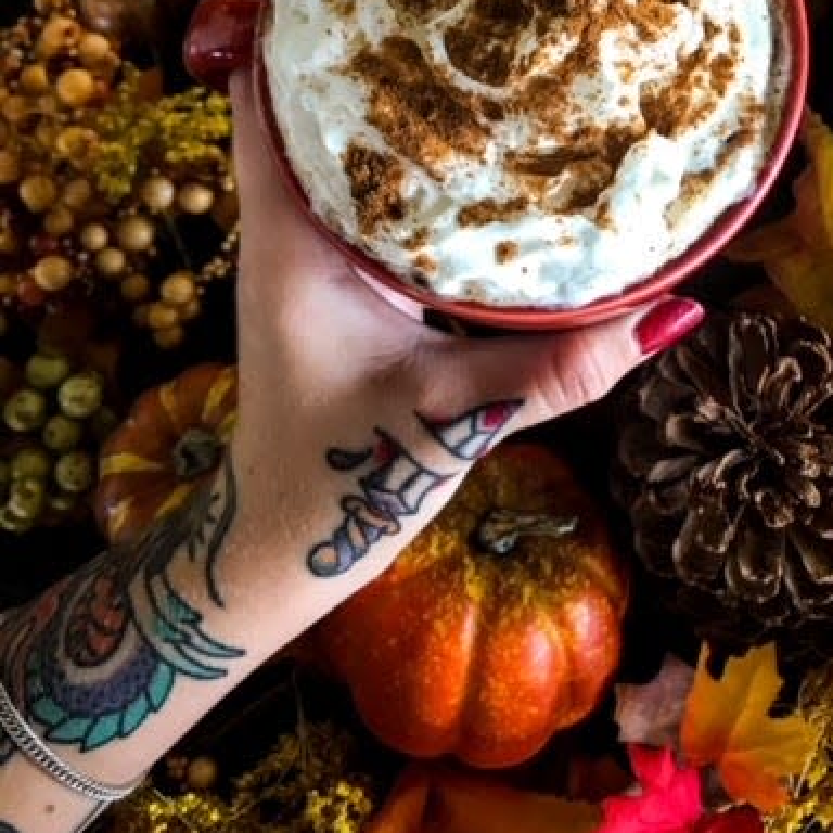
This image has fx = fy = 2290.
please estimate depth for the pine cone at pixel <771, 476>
The camera is separated from the pine cone at pixel <771, 476> by 56.2 cm.
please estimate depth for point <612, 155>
The camera is separated from point <612, 155> by 46.9 cm.
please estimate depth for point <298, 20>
The camera is separated from point <298, 20> by 48.1 cm.
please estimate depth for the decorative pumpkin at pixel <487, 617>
The camera is separated from the decorative pumpkin at pixel <487, 617> by 57.6 cm.
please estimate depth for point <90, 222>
The camera is separated from point <90, 222> by 61.9 cm.
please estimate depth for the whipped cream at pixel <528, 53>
The camera is separated from the whipped cream at pixel <528, 53> by 47.0 cm.
